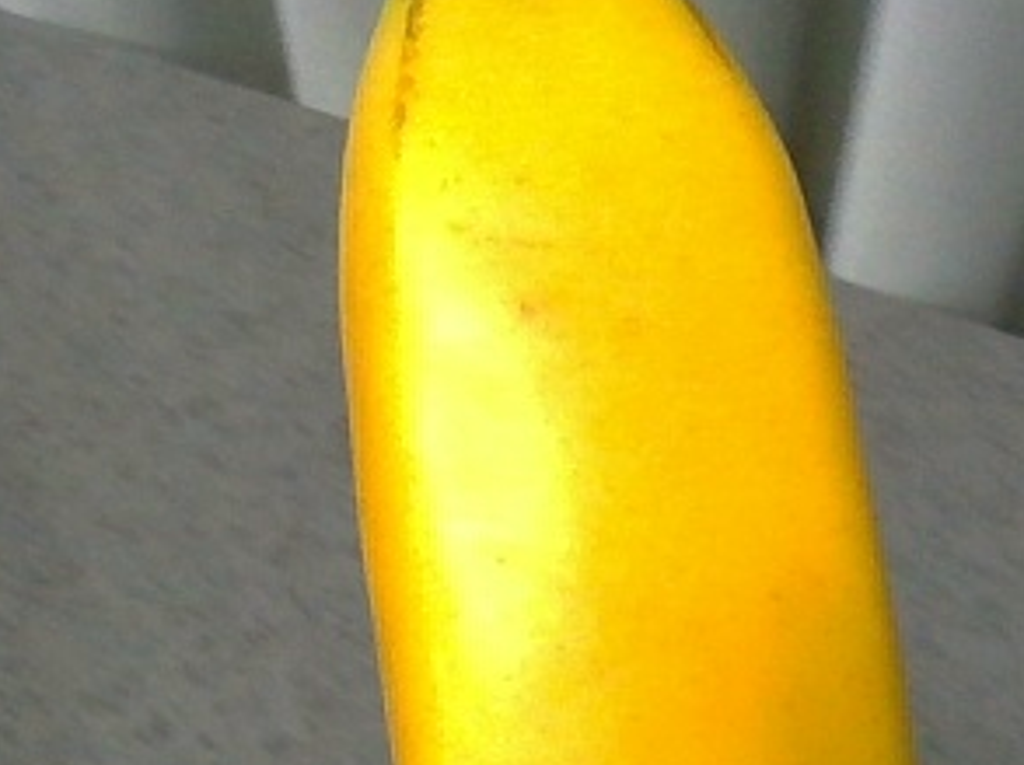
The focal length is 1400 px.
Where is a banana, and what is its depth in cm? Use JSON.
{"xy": [627, 599], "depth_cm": 7.4}
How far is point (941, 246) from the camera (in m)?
0.41
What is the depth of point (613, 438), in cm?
7.6
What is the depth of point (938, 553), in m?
0.36
